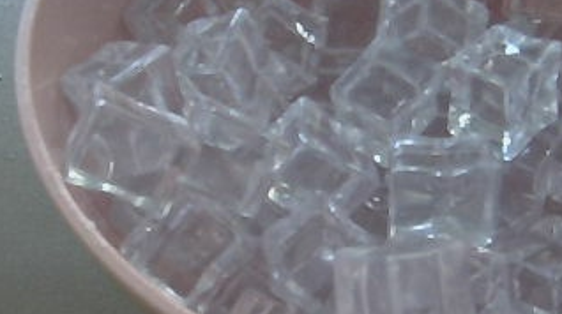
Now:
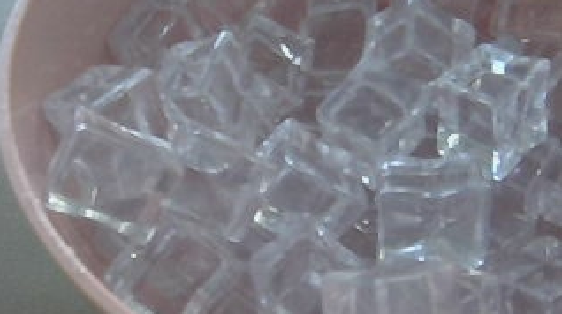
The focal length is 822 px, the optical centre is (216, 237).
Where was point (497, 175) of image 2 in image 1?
[507, 155]
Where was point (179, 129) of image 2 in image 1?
[195, 106]
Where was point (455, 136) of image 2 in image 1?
[466, 116]
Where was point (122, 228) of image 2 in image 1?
[138, 202]
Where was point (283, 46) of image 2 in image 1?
[298, 24]
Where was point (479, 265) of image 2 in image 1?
[488, 243]
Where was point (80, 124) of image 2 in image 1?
[99, 99]
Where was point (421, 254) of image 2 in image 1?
[431, 232]
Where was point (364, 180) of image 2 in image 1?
[376, 159]
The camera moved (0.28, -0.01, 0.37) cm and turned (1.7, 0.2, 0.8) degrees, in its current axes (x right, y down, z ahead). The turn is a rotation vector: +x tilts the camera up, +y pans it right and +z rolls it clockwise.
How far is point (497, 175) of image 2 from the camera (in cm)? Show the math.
Match in image 1: (507, 155)
Lens distortion: small
With the camera's turn undone = (507, 155) rotated by (-1.7, -0.2, -0.8) degrees = (502, 176)
Parallax in x = 502 − 497 = 5 px, too small to triangulate
Depth ≈ 20.2 cm
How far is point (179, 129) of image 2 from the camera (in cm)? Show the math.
Match in image 1: (195, 106)
Lens distortion: small
With the camera's turn undone = (195, 106) rotated by (-1.7, -0.2, -0.8) degrees = (191, 131)
Parallax in x = 191 − 179 = 12 px
Pixels from centre = 191 − 216 = -25 px
Depth = (focal length × move right − pixels from centre × move ahead) / parallax = (822 × 0.28 − (-25) × 0.37) / 12 = (230.16 − (-9.25)) / 12 = 239.41 / 12 = 20.0 cm
